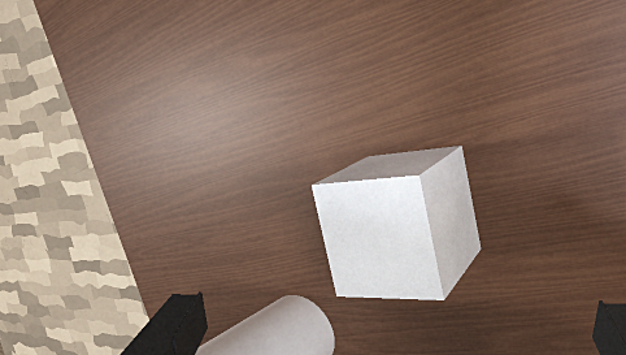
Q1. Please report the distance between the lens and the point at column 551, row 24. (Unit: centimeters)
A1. 19.8 cm

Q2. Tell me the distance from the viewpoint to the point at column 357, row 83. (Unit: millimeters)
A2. 258 mm

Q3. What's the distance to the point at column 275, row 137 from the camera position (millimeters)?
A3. 298 mm

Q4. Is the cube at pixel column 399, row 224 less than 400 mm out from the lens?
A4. yes

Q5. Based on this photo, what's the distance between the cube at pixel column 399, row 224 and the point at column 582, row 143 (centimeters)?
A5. 8.5 cm

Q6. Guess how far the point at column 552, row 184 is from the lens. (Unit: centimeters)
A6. 21.6 cm

